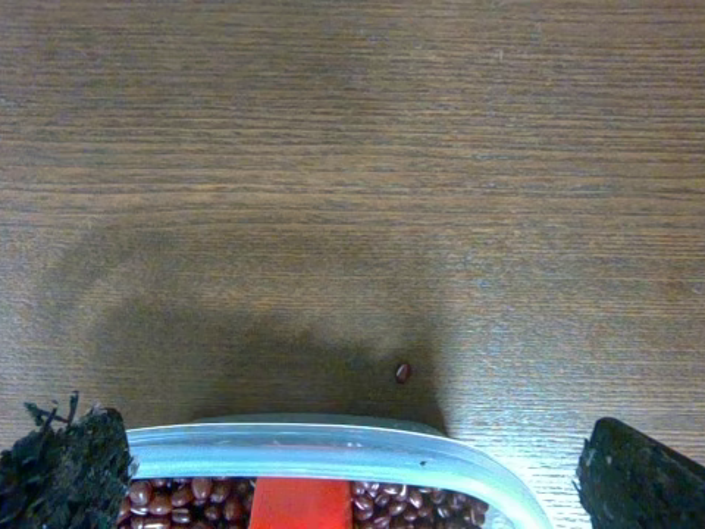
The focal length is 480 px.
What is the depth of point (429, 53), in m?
0.19
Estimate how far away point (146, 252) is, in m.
0.20
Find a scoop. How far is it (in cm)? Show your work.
Location: (298, 504)
Endpoints: (253, 503), (351, 503)
Apparent span = 351 - 253 = 98 px
Real span: about 3.2 cm
Depth = focal length * real span / apparent span = 480 * 3.2 / 98 = 15.7 cm
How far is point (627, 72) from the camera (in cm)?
19.2
